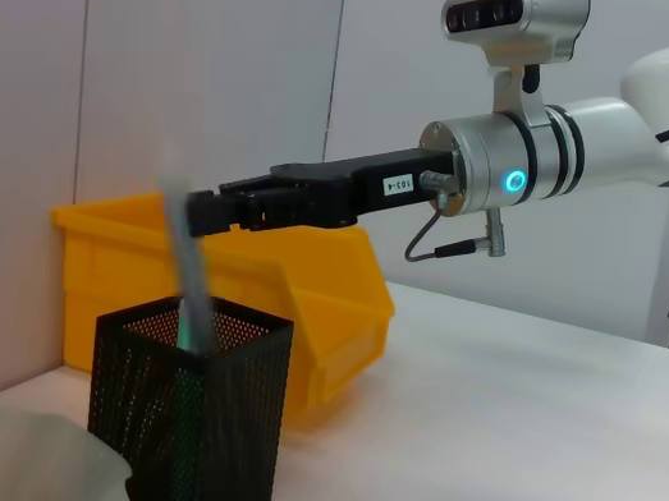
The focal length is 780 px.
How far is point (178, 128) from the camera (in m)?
0.666
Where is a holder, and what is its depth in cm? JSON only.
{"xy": [193, 413], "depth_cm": 36.3}
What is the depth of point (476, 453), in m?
0.531
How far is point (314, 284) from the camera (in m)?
0.625
